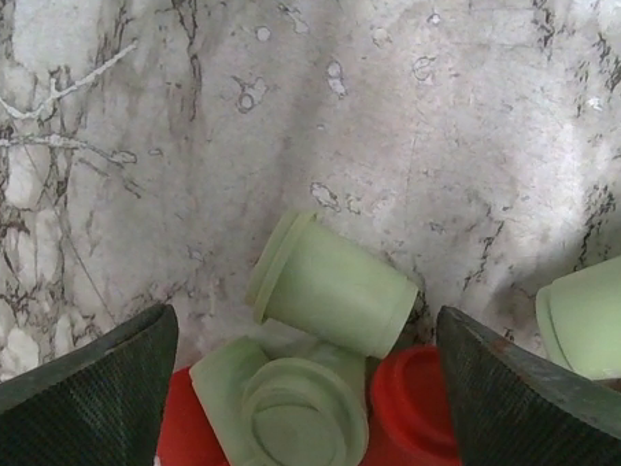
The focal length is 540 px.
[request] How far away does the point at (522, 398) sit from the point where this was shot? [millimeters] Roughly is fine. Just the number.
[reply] 88
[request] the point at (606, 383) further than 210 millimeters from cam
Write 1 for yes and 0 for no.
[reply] 0
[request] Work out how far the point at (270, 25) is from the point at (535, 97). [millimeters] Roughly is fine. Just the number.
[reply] 77
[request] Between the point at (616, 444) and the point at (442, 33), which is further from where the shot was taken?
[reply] point at (442, 33)
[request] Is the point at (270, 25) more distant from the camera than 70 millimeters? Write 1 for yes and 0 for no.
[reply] 1
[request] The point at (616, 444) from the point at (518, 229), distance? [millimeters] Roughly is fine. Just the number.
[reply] 90
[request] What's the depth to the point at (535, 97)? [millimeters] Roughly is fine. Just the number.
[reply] 135
